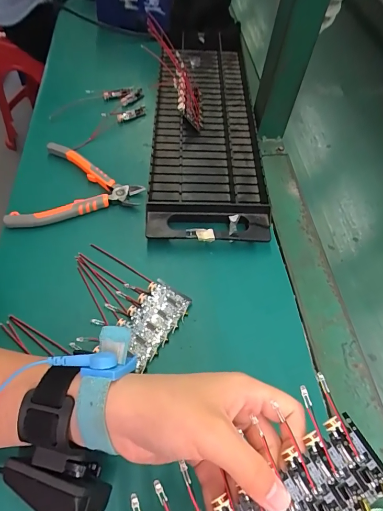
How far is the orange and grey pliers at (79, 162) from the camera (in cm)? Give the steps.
Edge pixels: (4, 223), (145, 188)
True span parallel to the image plane ≈ 17.0 cm
Apparent span = √((145 − 4)² + (223 − 188)²) = 145 px
Focal length ≈ 350 px
Depth = focal length × true span ÷ apparent span = 350 × 17.0 ÷ 145 = 41.0 cm
